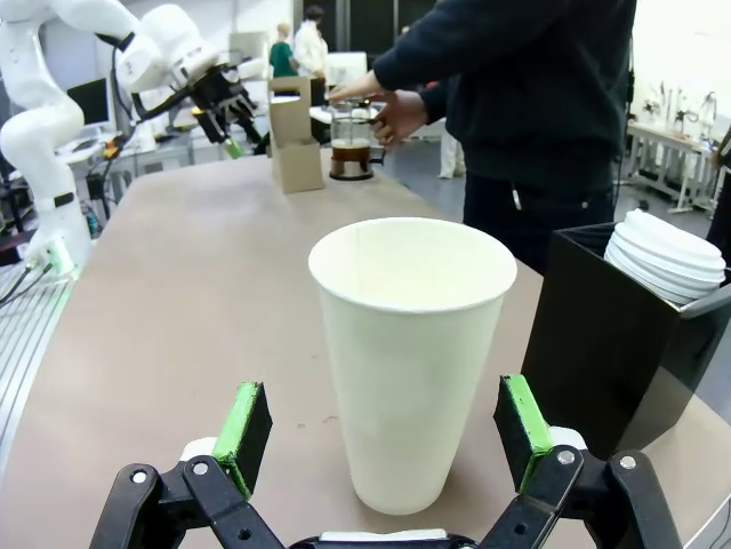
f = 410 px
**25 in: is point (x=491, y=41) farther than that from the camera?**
No

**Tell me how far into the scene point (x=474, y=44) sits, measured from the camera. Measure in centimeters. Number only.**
49.7

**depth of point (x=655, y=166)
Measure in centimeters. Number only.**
454.8

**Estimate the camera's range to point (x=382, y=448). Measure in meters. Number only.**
0.196

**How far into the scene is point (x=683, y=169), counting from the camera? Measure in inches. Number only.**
161.6

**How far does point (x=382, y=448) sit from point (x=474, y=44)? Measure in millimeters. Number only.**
530

